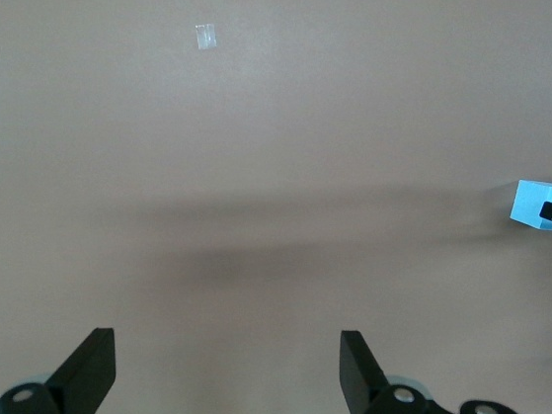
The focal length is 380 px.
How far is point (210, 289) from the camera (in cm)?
58.5
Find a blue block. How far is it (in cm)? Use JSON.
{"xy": [533, 204], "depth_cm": 53.4}
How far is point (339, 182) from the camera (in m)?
0.553
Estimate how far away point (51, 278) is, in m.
0.574
